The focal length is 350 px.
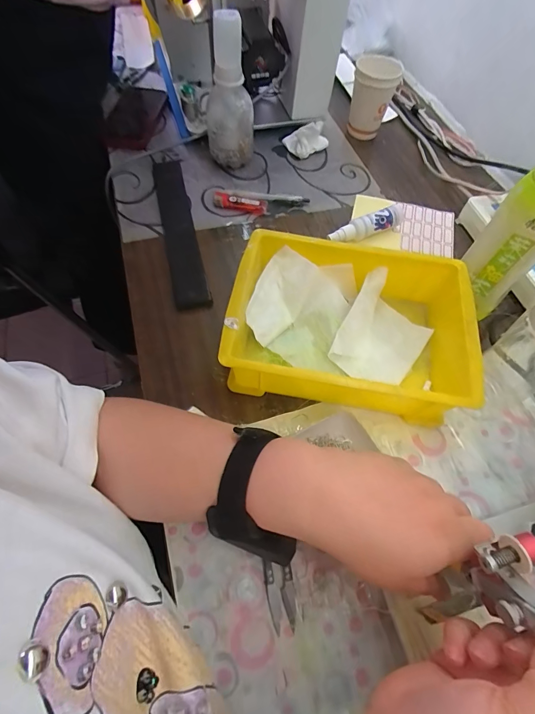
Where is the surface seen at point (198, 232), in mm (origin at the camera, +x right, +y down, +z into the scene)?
(-97, -174, 489)

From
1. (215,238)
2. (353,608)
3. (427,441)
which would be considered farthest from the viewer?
(215,238)

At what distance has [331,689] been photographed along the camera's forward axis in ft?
0.872

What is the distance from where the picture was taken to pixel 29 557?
174 mm

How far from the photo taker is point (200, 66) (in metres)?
0.580

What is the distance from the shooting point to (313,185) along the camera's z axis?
55.7 cm

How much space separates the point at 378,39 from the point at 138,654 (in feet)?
3.359

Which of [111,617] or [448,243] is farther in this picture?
[448,243]

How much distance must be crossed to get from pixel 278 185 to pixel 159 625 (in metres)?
0.553

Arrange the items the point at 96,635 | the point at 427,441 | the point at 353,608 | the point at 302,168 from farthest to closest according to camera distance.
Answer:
the point at 302,168, the point at 427,441, the point at 353,608, the point at 96,635

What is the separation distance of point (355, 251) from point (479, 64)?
46.3 centimetres

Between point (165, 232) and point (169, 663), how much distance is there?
463 millimetres

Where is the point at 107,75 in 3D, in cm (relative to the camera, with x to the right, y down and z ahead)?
(-27.0, -47.5, 59.0)

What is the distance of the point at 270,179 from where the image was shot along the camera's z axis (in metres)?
0.552

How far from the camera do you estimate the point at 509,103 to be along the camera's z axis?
0.565 metres

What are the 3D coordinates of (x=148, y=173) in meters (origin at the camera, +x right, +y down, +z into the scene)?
(-0.181, -0.278, 0.531)

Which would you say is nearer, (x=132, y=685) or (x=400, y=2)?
(x=132, y=685)

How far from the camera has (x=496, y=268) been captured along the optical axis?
0.353m

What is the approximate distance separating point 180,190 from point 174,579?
1.620ft

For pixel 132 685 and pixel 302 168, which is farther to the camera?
pixel 302 168

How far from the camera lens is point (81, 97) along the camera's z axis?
0.572 meters

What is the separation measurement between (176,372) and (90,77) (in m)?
0.534

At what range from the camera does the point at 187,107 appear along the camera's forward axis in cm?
56.2
